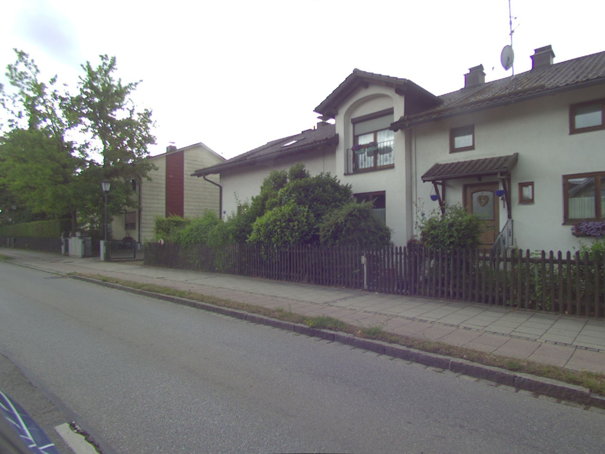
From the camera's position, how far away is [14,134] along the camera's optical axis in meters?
23.8

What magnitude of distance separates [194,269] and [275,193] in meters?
4.30

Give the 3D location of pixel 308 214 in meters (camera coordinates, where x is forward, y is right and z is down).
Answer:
(11.08, 0.19, -0.36)

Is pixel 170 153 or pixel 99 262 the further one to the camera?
pixel 170 153

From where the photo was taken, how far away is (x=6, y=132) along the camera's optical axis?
83.4 feet

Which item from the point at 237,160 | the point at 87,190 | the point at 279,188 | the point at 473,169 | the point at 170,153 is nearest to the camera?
the point at 473,169

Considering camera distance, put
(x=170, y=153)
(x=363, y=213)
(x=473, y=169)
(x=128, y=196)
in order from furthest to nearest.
1. (x=170, y=153)
2. (x=128, y=196)
3. (x=473, y=169)
4. (x=363, y=213)

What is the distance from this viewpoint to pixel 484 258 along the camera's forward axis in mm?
6796

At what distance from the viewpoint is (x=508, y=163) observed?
983 cm

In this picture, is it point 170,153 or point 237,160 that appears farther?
point 170,153

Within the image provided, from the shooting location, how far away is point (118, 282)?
36.1 ft

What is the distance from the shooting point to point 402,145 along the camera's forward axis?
12506 millimetres

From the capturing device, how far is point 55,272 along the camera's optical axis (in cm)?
1567

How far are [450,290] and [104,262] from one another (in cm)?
1822

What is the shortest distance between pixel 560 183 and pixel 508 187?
4.05 ft

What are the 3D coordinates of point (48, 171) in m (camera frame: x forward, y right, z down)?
(22.27, -14.60, -3.11)

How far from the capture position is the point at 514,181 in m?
10.4

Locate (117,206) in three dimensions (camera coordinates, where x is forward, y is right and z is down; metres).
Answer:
(25.78, -12.38, -1.38)

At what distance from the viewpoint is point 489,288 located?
6.94 meters

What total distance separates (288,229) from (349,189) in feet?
11.0

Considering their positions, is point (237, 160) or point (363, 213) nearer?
point (363, 213)

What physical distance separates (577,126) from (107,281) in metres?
13.7

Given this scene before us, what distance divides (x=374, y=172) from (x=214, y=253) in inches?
245
